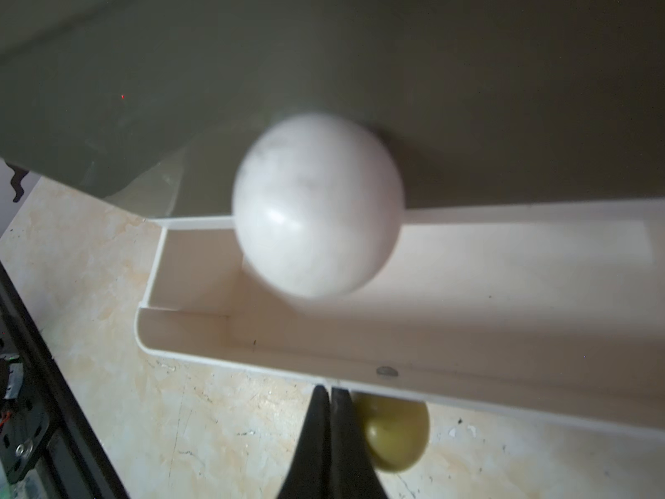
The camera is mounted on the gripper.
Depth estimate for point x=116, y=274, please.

33.6cm

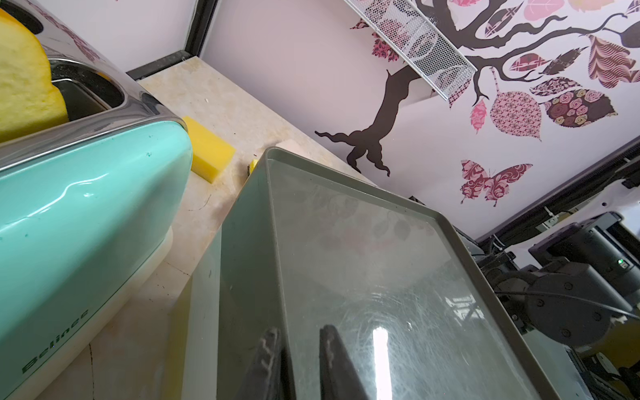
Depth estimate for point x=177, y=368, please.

21.1cm

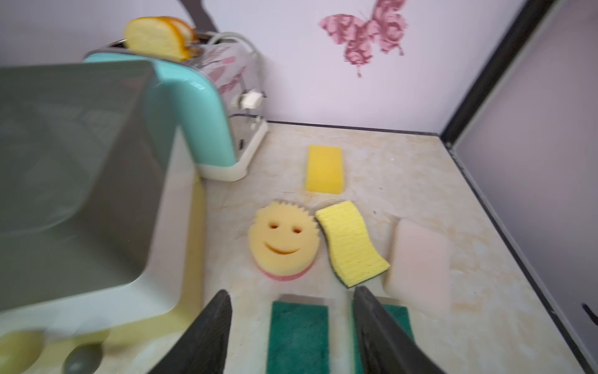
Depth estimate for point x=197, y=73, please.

30.0cm

